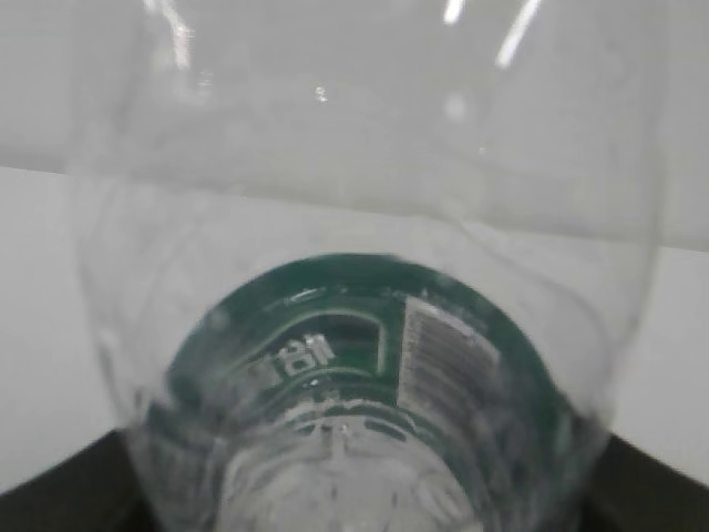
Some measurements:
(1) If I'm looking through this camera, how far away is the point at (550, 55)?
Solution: 36.2 cm.
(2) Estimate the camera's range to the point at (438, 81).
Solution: 37.0 cm.
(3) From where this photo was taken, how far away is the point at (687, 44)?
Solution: 34.9 cm.
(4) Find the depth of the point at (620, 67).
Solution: 36.4 cm.
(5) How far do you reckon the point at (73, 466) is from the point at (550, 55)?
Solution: 36.8 cm.
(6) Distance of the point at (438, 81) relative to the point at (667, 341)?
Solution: 21.5 cm.
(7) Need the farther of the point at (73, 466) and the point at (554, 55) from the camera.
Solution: The point at (554, 55).
